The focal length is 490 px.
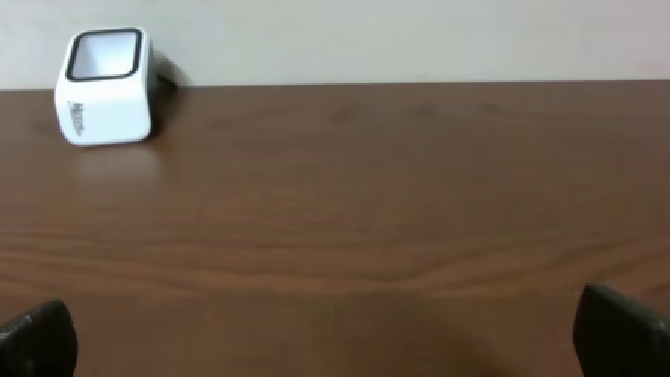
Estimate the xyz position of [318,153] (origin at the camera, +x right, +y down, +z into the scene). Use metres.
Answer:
(-0.016, -0.033, 0.460)

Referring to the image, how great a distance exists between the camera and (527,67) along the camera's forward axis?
1.895 ft

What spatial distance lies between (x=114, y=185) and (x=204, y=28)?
0.23 metres

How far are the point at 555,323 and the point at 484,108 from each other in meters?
0.29

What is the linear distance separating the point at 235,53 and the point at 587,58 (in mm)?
411

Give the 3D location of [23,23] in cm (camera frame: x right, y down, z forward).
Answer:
(-37.0, -19.6, 55.4)

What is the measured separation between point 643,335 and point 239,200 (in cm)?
34.5

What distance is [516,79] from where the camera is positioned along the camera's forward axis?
0.59 m

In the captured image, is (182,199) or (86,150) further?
(86,150)

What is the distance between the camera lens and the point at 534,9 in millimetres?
539

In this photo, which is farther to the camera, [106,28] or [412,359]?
[106,28]

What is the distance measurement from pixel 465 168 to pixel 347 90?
0.20 metres

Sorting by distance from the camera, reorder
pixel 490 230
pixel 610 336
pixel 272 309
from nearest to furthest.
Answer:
pixel 610 336, pixel 272 309, pixel 490 230

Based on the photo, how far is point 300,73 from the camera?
0.59 meters

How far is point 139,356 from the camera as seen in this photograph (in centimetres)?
28.0

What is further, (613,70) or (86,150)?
(613,70)

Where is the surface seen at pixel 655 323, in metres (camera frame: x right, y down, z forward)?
(0.050, 0.021, 0.079)

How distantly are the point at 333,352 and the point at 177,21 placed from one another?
0.43 m

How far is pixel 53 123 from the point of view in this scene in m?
0.52

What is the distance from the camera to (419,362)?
27.7 centimetres

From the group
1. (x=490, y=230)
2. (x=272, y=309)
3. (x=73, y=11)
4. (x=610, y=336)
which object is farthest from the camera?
(x=73, y=11)

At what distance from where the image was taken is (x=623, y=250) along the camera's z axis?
349 mm

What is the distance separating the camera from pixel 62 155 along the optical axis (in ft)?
1.53
